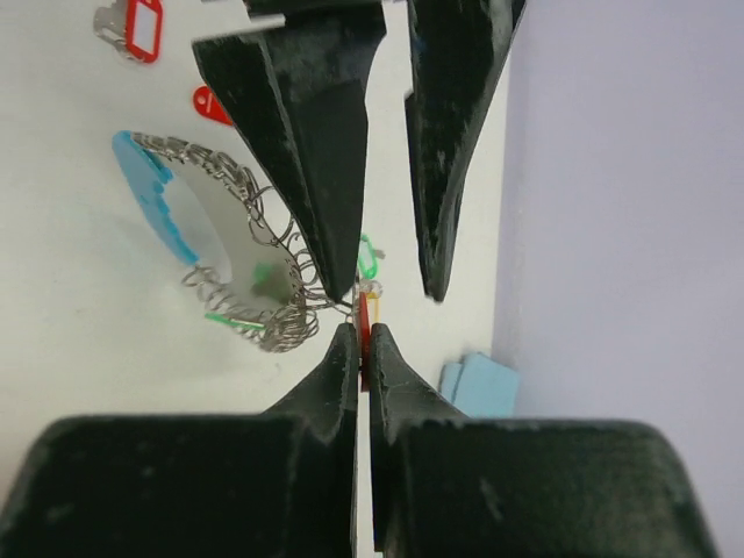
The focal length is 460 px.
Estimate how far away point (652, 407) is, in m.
0.560
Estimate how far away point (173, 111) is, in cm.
31.3
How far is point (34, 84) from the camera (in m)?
0.253
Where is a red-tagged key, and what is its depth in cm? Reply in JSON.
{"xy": [143, 28], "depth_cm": 29.3}
